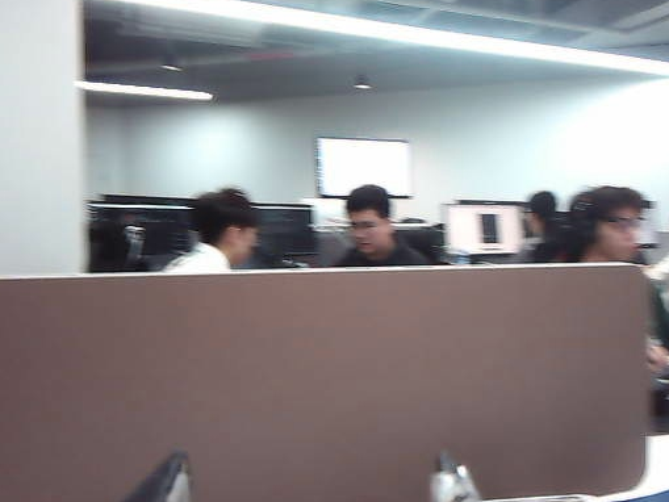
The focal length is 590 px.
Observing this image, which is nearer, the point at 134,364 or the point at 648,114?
the point at 134,364

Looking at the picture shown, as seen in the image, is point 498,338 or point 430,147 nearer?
point 498,338

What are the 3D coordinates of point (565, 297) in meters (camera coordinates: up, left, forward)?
(-0.063, -0.314, 0.797)

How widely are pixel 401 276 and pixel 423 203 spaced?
4.539 meters

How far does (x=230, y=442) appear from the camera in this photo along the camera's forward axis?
0.681 meters

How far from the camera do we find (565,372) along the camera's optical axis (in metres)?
0.803

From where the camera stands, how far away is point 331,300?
70.4cm

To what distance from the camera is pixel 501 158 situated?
5188 millimetres

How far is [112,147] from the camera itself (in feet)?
18.176

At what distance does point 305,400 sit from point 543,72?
17.160ft

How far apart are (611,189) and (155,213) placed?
2.231m

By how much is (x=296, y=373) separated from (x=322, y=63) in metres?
5.171

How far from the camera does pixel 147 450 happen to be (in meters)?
0.657

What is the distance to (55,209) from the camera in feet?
7.055

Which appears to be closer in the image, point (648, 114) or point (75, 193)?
point (75, 193)

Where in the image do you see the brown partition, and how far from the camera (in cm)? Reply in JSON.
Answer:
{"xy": [291, 389], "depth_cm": 69.7}

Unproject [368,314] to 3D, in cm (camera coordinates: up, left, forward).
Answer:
(-7.7, -4.1, 71.8)

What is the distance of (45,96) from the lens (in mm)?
2152
